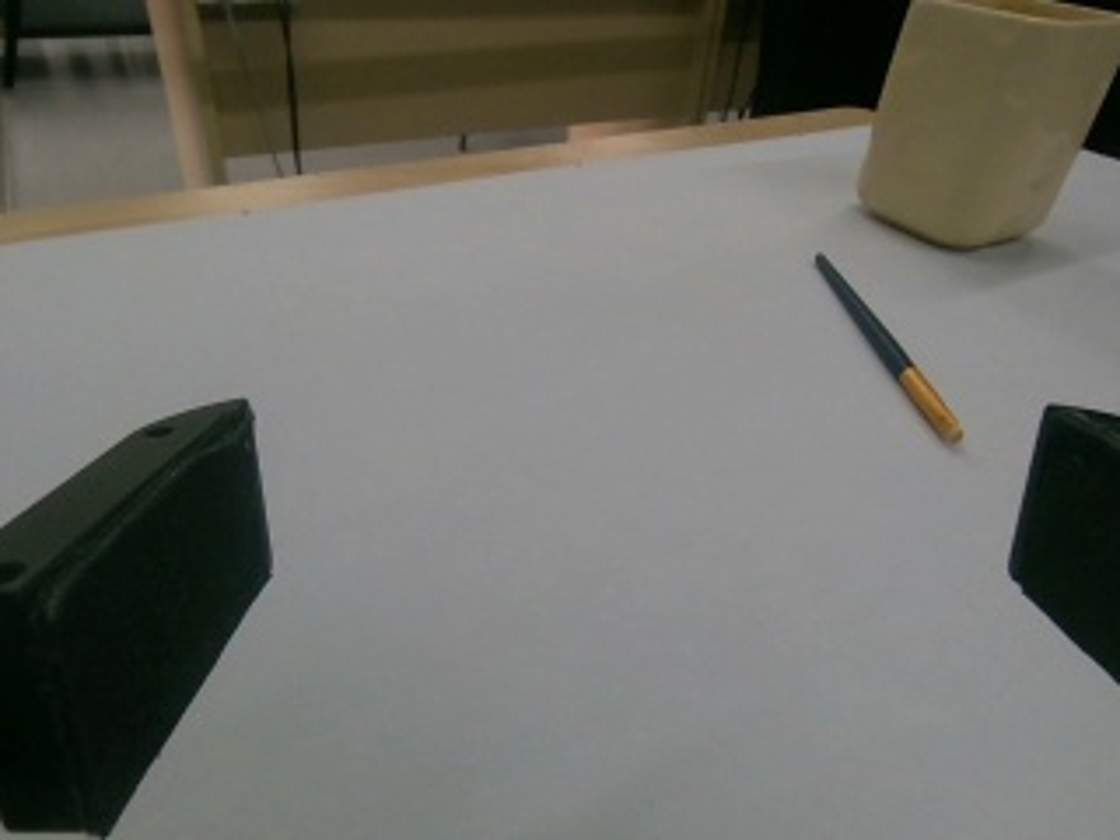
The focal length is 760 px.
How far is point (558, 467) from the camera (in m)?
0.24
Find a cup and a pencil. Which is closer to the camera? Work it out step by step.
Cup: pixel (1006, 64), depth ≈ 34.2 cm
Pencil: pixel (901, 369), depth ≈ 28.7 cm
Comparison: 28.7 < 34.2
Closer: pencil
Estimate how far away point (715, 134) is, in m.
0.61
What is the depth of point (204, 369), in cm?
26.4
